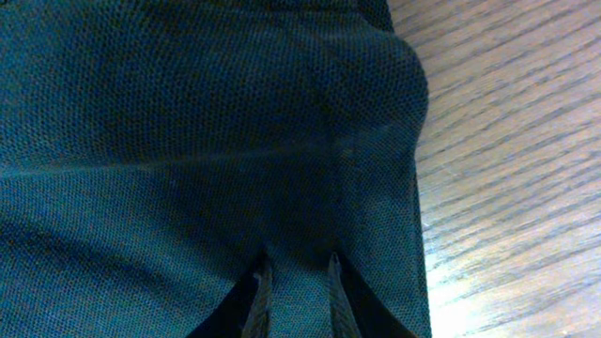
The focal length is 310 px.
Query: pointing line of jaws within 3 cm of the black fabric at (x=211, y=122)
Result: No
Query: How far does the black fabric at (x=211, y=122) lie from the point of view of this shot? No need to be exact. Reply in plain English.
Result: The black fabric at (x=211, y=122) sits 8 cm from the camera.
